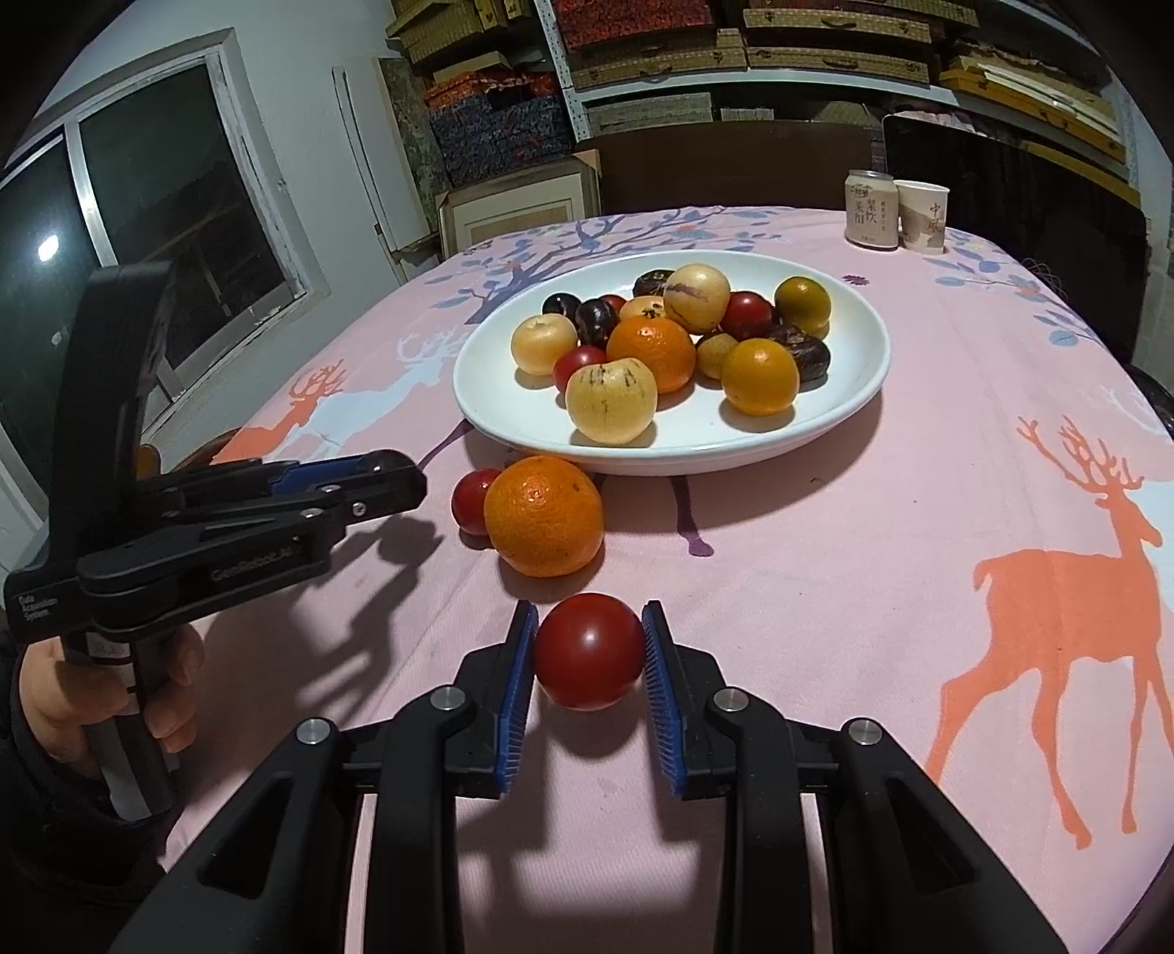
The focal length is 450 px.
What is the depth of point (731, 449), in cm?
15.6
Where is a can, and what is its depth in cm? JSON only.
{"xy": [872, 208], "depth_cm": 34.3}
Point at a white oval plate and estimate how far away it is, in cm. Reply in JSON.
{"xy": [844, 412], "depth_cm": 15.8}
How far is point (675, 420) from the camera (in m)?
0.22
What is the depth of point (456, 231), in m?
1.40
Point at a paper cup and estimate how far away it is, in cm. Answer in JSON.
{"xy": [927, 217], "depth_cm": 32.1}
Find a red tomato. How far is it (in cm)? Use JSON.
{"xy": [474, 500], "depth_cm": 18.6}
